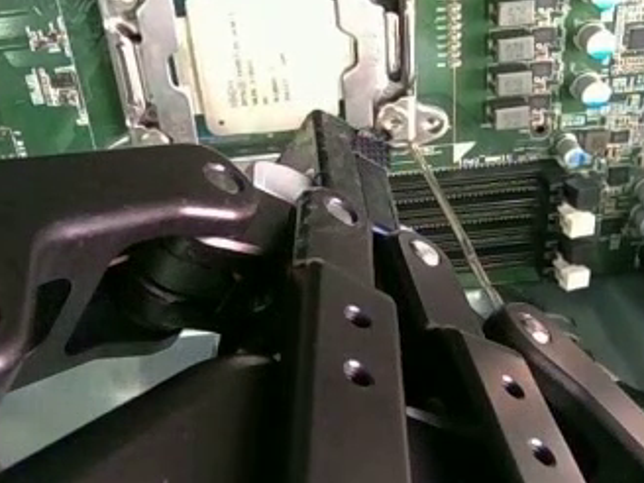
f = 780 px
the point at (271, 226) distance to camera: 0.122 m
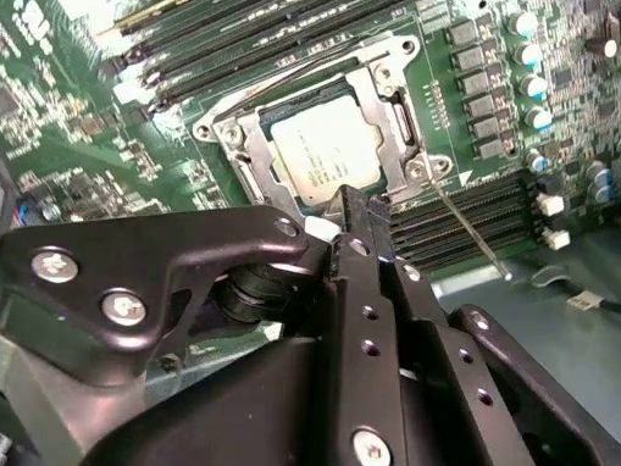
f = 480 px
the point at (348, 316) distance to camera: 0.089 m
